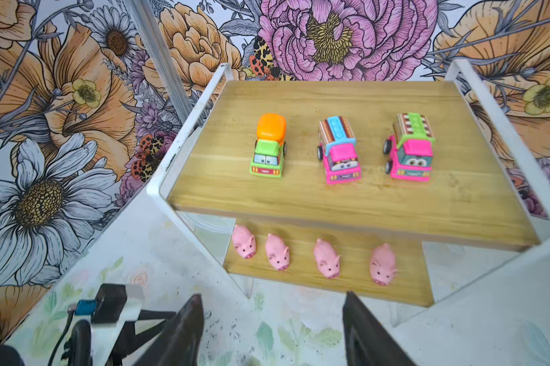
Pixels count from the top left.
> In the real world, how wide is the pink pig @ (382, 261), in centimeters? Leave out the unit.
3.2
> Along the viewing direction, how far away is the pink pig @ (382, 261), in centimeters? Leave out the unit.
29.8
